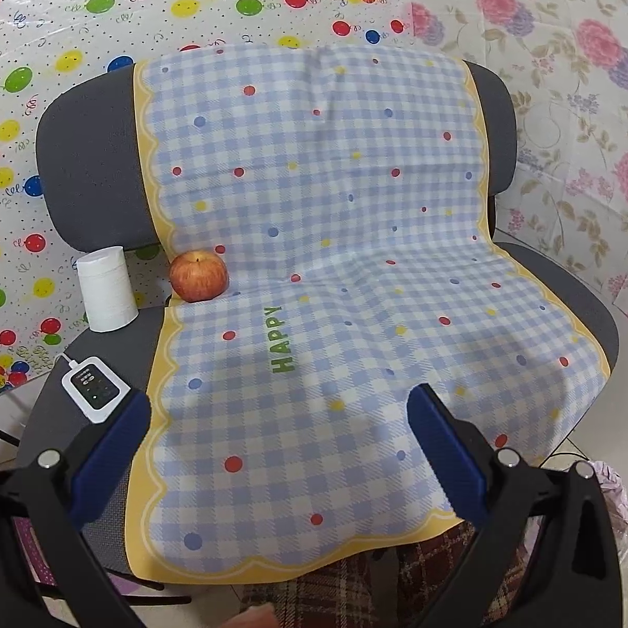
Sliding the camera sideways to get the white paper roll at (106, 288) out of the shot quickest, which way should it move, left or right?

right

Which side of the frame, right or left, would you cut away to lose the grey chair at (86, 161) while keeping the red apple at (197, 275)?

left

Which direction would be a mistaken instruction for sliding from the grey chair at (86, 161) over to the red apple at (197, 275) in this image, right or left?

left

